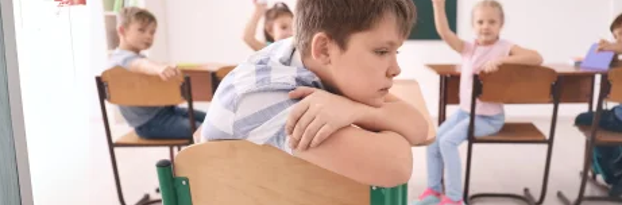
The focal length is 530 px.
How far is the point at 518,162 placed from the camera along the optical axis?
299 centimetres

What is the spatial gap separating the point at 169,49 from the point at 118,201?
923mm

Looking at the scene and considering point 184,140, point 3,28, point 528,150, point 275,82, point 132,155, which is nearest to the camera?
point 275,82

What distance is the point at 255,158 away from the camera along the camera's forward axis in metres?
0.73

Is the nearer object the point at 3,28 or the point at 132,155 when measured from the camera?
the point at 3,28

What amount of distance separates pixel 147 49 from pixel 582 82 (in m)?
1.97

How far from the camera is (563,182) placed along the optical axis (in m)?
2.47

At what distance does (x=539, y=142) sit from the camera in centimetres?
224

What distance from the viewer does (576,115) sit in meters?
2.10

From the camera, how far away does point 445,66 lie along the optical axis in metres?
2.64

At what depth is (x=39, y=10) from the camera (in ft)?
4.64

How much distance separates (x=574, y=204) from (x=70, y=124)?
1.94 m

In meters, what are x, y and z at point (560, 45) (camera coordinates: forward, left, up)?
(3.32, -1.60, 0.37)

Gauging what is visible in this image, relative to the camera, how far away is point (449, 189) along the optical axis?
7.62 ft

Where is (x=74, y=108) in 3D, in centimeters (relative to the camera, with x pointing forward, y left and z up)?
(167, 74, -2)

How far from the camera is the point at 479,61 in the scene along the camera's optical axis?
2.35 meters

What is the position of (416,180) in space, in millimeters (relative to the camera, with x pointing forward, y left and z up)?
(2796, -560, -412)

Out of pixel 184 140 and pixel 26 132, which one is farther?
pixel 184 140

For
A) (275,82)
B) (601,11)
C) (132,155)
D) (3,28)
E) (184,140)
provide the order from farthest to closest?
(132,155) → (184,140) → (601,11) → (3,28) → (275,82)

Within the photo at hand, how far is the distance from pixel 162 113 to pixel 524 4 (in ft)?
8.16

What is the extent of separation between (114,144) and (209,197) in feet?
4.87

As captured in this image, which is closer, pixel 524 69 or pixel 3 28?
pixel 3 28

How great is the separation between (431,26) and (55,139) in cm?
284
